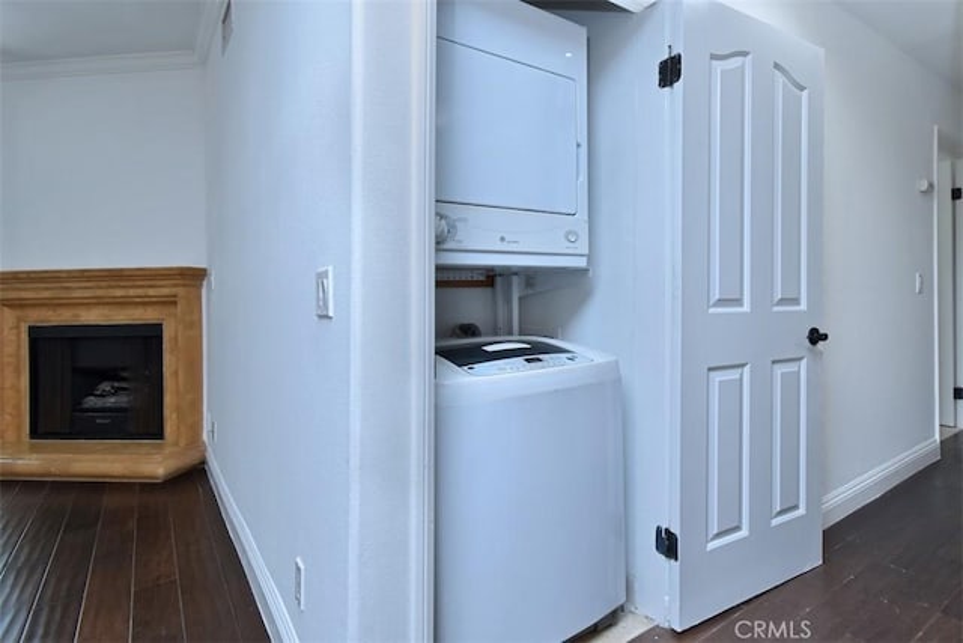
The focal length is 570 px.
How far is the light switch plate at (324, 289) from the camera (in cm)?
122.5
